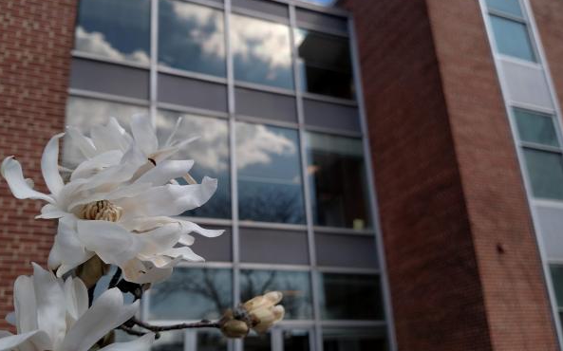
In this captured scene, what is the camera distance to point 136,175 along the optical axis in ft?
2.68

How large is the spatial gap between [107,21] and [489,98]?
6412 millimetres

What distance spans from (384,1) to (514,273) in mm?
5489

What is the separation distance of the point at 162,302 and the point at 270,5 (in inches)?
239

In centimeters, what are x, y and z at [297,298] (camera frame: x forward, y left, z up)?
(884, -26, -199)

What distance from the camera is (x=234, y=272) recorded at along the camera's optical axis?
333 inches

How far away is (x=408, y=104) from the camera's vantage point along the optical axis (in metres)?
9.33

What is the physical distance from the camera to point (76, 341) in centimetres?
70

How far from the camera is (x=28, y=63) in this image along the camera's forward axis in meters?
4.65

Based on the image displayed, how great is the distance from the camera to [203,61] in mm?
9681

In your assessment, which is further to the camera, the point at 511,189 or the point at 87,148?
the point at 511,189

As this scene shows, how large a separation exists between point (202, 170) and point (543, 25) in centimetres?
667

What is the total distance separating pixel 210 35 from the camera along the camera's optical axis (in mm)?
9948

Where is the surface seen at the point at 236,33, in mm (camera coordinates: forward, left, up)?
(10209, 834, 2652)

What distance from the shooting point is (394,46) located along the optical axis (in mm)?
9911

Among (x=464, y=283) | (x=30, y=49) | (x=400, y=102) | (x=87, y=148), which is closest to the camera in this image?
(x=87, y=148)

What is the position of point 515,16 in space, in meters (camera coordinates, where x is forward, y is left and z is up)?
(9.73, -4.14, 2.82)

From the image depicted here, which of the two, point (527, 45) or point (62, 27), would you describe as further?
point (527, 45)

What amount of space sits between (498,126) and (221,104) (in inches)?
181

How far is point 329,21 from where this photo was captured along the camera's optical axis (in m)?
11.2

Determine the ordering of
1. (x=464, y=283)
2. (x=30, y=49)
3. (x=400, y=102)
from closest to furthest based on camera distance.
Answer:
(x=30, y=49) → (x=464, y=283) → (x=400, y=102)

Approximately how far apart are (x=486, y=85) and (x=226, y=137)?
4.40m
